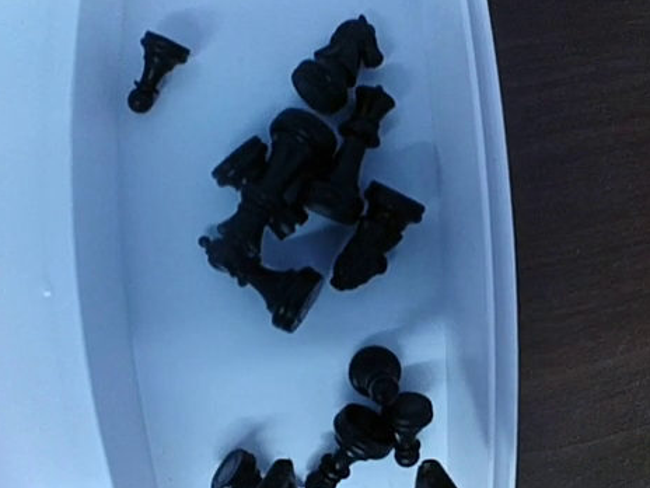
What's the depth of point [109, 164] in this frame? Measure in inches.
5.3 inches.
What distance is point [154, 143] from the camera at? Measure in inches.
5.4 inches.
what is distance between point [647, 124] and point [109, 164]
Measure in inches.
7.5 inches.
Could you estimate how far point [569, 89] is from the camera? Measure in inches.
5.7 inches.
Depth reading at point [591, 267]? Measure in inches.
5.8 inches.
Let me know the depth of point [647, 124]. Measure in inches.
5.8 inches.
